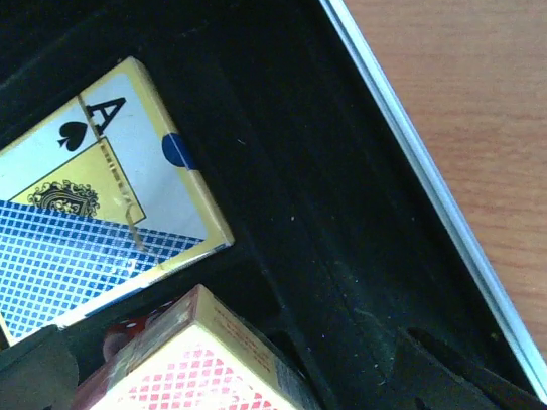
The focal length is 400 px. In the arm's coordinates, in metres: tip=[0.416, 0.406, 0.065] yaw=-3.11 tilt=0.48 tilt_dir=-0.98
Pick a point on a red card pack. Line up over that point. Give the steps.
Red card pack: at (207, 401)
Where the gripper would land: (240, 333)
Offset right in the picture: about -0.009 m
Offset up in the picture: about -0.018 m
Picture right, in the arm's axes = (cos(yaw), sin(yaw)) = (cos(-3.11), sin(-3.11)) = (-1.000, -0.032)
Picture up, in the arm's axes = (-sin(yaw), cos(yaw)) = (0.032, -1.000)
Move = offset right * picture right + offset up * picture up = -0.009 * (-1.000, -0.032) + (-0.018) * (0.032, -1.000) = (0.008, 0.018) m
Goal = tip + move = (0.416, 0.406) + (0.008, 0.018) = (0.424, 0.424) m
Length of the move = sqrt(0.008^2 + 0.018^2) = 0.01970 m
Lined up before the move (within 0.02 m)? 0.01970 < 0.02, so yes
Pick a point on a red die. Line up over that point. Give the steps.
Red die: at (130, 330)
Where the gripper would land: (240, 333)
Offset right in the picture: about -0.042 m
Offset up in the picture: about -0.010 m
Picture right, in the arm's axes = (cos(yaw), sin(yaw)) = (cos(-3.11), sin(-3.11)) = (-1.000, -0.032)
Picture up, in the arm's axes = (-sin(yaw), cos(yaw)) = (0.032, -1.000)
Move = offset right * picture right + offset up * picture up = -0.042 * (-1.000, -0.032) + (-0.010) * (0.032, -1.000) = (0.042, 0.011) m
Goal = tip + move = (0.416, 0.406) + (0.042, 0.011) = (0.458, 0.417) m
Length of the move = sqrt(0.042^2 + 0.011^2) = 0.043 m
Lined up before the move (within 0.02 m)? 0.043 >= 0.02, so no
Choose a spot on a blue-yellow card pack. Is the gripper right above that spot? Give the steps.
Blue-yellow card pack: at (86, 220)
Where the gripper would land: (240, 333)
Offset right in the picture: about -0.054 m
Offset up in the picture: about 0.028 m
Picture right, in the arm's axes = (cos(yaw), sin(yaw)) = (cos(-3.11), sin(-3.11)) = (-1.000, -0.032)
Picture up, in the arm's axes = (-sin(yaw), cos(yaw)) = (0.032, -1.000)
Move = offset right * picture right + offset up * picture up = -0.054 * (-1.000, -0.032) + 0.028 * (0.032, -1.000) = (0.055, -0.026) m
Goal = tip + move = (0.416, 0.406) + (0.055, -0.026) = (0.471, 0.380) m
Length of the move = sqrt(0.055^2 + (-0.026)^2) = 0.061 m
Lined up (within 0.02 m)? 0.061 >= 0.02, so no
